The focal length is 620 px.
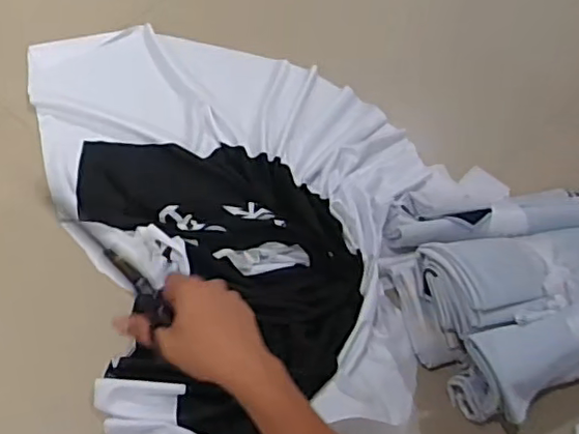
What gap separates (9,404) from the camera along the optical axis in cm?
69.4

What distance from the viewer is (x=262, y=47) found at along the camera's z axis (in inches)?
71.62

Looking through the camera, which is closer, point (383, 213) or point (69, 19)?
point (383, 213)

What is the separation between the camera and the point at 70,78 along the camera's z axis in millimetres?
935

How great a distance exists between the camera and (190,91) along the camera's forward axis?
95.2cm

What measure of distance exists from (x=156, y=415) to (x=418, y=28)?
109.0 centimetres

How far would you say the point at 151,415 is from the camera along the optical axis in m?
0.704

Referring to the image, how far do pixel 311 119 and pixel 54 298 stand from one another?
45.2 cm

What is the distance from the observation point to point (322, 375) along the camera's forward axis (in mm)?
772

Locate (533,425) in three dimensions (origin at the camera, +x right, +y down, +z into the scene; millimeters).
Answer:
(300, 260, 808)

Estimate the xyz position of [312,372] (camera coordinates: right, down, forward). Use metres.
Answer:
(0.027, 0.193, 0.772)

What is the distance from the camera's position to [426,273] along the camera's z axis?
31.37 inches

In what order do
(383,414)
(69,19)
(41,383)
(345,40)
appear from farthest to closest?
1. (345,40)
2. (69,19)
3. (383,414)
4. (41,383)

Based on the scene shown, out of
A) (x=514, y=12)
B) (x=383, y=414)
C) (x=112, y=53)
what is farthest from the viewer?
(x=514, y=12)

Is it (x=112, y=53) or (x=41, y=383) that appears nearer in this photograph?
(x=41, y=383)

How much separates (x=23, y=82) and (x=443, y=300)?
0.692 meters

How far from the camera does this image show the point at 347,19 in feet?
5.297

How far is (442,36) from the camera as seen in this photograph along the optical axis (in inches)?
56.01

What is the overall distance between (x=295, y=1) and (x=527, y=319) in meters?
1.192

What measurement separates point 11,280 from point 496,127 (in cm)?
98.4

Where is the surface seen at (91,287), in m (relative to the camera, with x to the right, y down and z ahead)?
(-0.249, 0.088, 0.758)

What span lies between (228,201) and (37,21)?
509 mm

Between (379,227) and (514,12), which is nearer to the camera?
(379,227)
